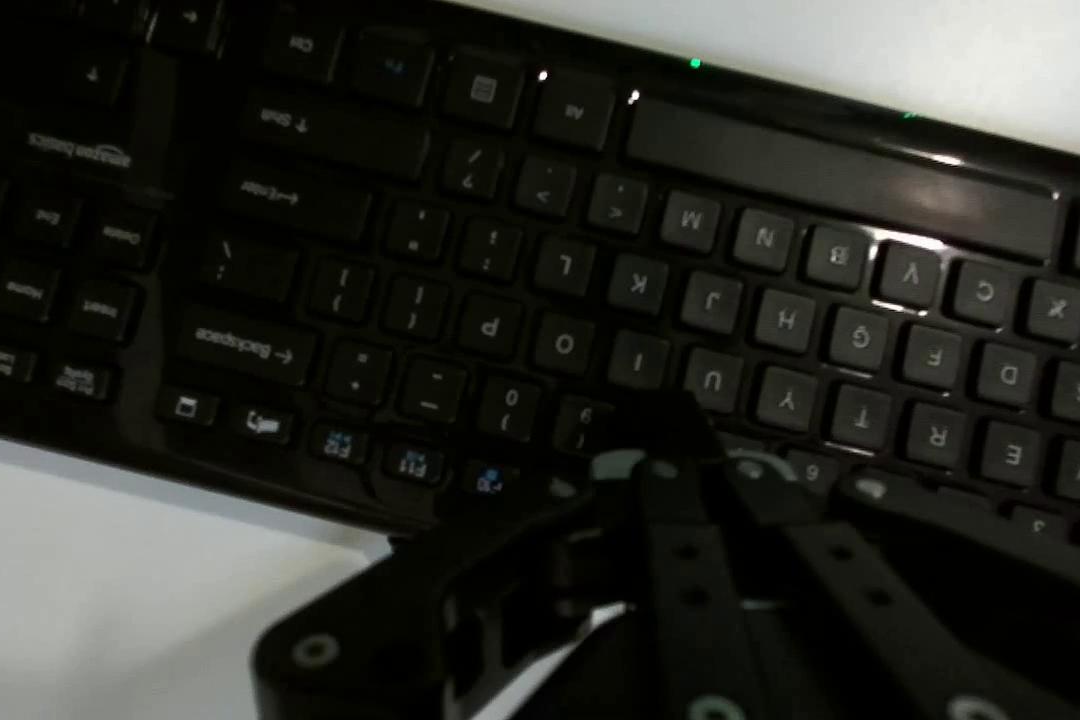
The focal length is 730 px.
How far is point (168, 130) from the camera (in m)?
0.186
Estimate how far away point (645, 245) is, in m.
0.186
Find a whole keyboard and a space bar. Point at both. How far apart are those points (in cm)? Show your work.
Whole keyboard: at (304, 243), depth: about 18.5 cm
Space bar: at (993, 216), depth: about 18.5 cm
Gap in the image plane: about 17.4 cm
Depth gap = 18.5 - 18.5 = 0.0 cm
Distance = sqrt(gap in the image plane^2 + depth gap^2) = sqrt(17.4^2 + 0.0^2) = 17.4 cm
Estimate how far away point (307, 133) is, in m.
0.185
